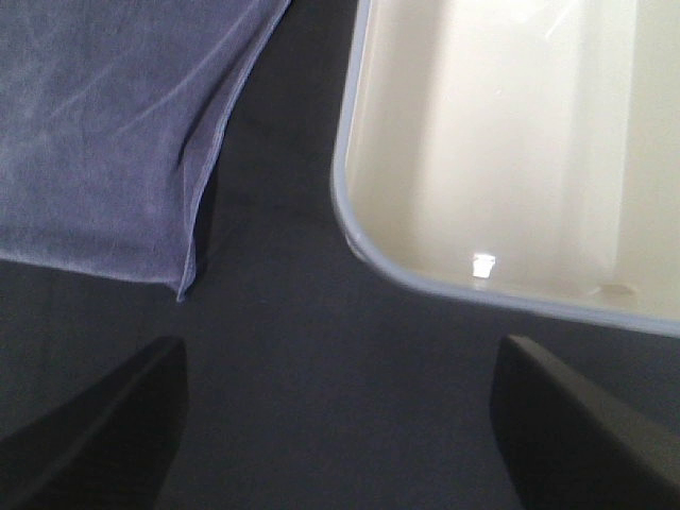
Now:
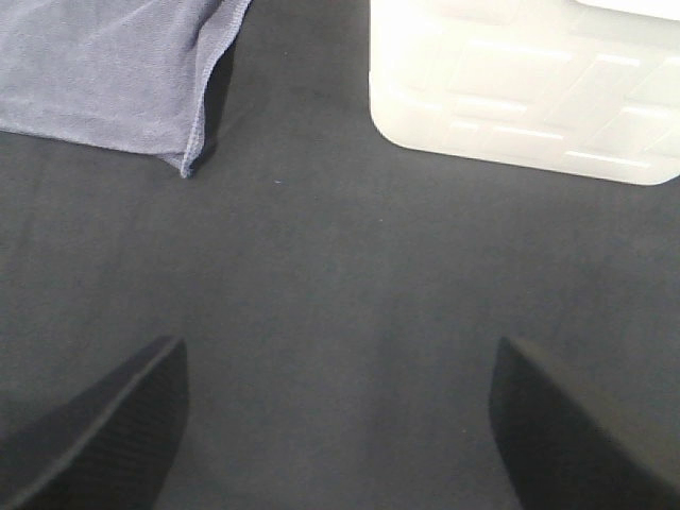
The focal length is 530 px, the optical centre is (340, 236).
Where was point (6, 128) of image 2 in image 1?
[13, 256]
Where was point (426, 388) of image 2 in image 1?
[391, 474]
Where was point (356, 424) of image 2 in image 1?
[336, 506]
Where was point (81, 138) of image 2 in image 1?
[83, 264]
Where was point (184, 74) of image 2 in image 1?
[172, 196]
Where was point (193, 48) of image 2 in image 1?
[179, 169]
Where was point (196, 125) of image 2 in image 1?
[188, 257]
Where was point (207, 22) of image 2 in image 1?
[190, 141]
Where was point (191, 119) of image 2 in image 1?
[183, 244]
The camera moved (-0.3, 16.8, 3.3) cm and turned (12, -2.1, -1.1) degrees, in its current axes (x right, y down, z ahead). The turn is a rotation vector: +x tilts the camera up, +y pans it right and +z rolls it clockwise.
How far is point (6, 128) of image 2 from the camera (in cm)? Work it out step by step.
Match in image 1: (13, 256)
Lens distortion: small
Corrected for the turn = (13, 256) rotated by (-12, 2.1, 1.1) degrees = (29, 362)
Disparity in y = 362 − 128 = 234 px
Pixels from centre = 362 − 236 = 126 px
Depth = (focal length × move down − pixels from centre × move ahead) / disparity = (530 × 16.8 − 126 × 3.3) / 234 = (8904 − 415.8) / 234 = 8488.2 / 234 = 36.3 cm
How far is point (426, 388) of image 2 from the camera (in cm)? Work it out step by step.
Match in image 1: (391, 474)
Lens distortion: small
Corrected for the turn = (391, 474) rotated by (-12, 2.1, 1.1) degrees = (412, 627)
Disparity in y = 627 − 388 = 239 px
Pixels from centre = 627 − 236 = 391 px
Depth = (focal length × move down − pixels from centre × move ahead) / disparity = (530 × 16.8 − 391 × 3.3) / 239 = (8904 − 1290.3) / 239 = 7613.7 / 239 = 31.9 cm
